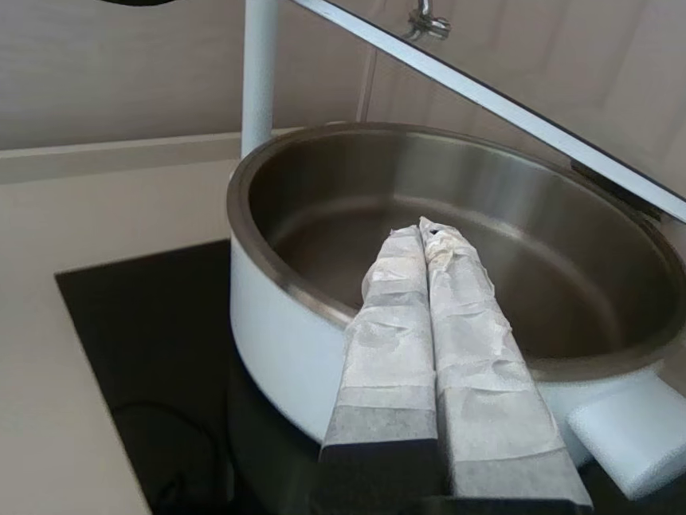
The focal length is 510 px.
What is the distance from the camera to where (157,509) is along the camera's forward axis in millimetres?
275

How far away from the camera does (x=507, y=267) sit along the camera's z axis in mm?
469

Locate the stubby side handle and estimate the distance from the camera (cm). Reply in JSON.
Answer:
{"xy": [643, 436], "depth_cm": 23.3}

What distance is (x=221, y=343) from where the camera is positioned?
14.93 inches

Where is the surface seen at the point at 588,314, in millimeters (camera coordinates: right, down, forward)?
(205, 48, 409)

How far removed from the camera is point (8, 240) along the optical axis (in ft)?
1.48

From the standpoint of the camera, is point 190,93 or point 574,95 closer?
point 574,95

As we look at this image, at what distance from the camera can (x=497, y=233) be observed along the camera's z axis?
498mm

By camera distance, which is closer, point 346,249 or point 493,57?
point 346,249

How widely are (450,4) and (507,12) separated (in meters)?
0.09

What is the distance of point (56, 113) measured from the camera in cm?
57.2

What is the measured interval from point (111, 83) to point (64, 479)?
45.3 centimetres

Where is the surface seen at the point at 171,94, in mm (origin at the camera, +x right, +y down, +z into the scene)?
(-203, -194, 629)

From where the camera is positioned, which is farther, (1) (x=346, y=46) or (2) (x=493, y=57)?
(1) (x=346, y=46)

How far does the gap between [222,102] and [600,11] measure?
446 millimetres

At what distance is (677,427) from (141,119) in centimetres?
60.9

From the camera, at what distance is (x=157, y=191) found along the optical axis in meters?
0.55

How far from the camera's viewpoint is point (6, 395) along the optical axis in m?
0.32
